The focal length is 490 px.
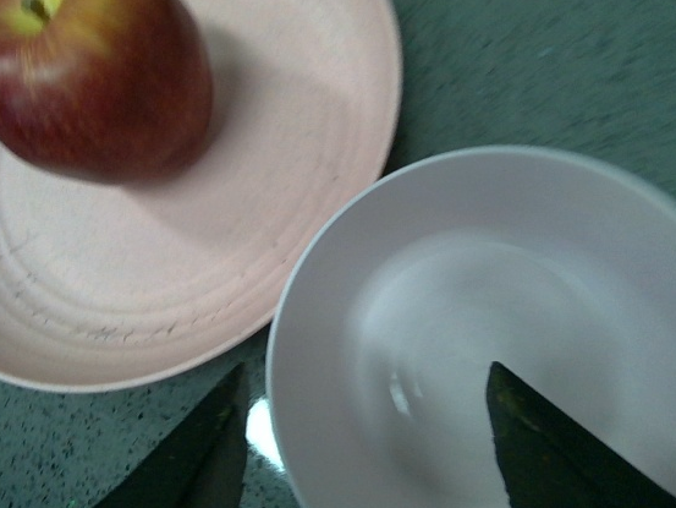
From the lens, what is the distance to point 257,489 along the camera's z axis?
17.1 cm

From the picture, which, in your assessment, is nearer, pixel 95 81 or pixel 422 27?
pixel 95 81

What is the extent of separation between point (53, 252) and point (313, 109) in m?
0.132

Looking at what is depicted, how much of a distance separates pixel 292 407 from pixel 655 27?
19.6 cm

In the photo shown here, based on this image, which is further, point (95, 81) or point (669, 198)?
point (669, 198)

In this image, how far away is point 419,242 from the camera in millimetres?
170

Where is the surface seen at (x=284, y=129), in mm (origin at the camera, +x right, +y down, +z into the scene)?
(-23, -53, 208)

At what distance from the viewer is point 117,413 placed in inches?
7.47

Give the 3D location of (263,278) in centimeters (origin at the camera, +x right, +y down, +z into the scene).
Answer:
(-2.8, 0.9, 18.5)

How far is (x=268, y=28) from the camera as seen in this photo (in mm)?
224

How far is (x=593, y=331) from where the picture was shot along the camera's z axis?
0.161 metres

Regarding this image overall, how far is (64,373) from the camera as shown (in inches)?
6.77

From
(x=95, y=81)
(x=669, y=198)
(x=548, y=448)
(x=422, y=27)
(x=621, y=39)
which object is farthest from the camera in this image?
(x=422, y=27)

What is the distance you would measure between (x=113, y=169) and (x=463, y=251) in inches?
4.95

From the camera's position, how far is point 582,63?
0.637 feet

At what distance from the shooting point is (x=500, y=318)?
0.555 ft

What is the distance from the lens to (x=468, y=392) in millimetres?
164

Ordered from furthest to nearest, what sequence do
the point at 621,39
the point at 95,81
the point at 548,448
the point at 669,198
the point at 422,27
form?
the point at 422,27 → the point at 621,39 → the point at 669,198 → the point at 95,81 → the point at 548,448

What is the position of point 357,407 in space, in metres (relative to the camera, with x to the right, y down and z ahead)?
(0.007, 0.052, 0.164)

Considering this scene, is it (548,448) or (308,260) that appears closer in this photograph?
(548,448)

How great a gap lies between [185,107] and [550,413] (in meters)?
0.153

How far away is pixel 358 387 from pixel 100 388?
0.087 m

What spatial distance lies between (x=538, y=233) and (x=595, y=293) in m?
0.027
